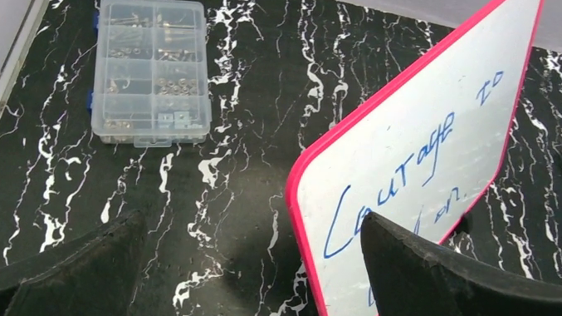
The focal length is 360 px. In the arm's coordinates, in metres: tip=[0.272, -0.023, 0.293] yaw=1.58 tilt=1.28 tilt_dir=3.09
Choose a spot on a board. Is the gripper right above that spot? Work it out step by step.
Board: pixel (444, 89)
Spot straight below the gripper: (206, 286)
Gap right in the picture: about 0.166 m
Gap up in the picture: about 0.131 m
Picture right, in the arm's axes = (cos(yaw), sin(yaw)) = (cos(1.58), sin(1.58)) = (-0.009, 1.000)
Picture up, in the arm's axes = (-sin(yaw), cos(yaw)) = (-1.000, -0.009)
Move = gap right * picture right + gap up * picture up = 0.166 * (-0.009, 1.000) + 0.131 * (-1.000, -0.009) = (-0.132, 0.165) m
New position = tip + move = (0.272, -0.023) + (-0.132, 0.165) = (0.140, 0.142) m
Length of the move = sqrt((-0.132)^2 + 0.165^2) = 0.211 m
Lined up (within 0.02 m)? 0.211 >= 0.02, so no
